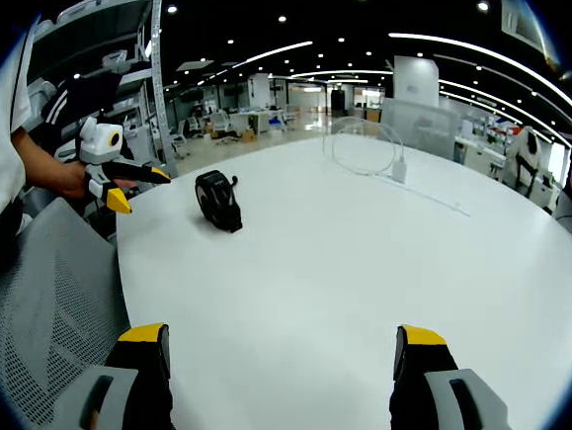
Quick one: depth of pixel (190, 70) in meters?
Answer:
4.11 meters
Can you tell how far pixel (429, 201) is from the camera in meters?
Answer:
0.38 meters
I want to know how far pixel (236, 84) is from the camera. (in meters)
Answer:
5.01 meters
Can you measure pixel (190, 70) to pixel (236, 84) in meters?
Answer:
1.42 meters
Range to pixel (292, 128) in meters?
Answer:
4.88 meters
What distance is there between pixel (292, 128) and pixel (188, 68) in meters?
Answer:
3.23 meters
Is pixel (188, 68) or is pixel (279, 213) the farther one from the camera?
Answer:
pixel (188, 68)
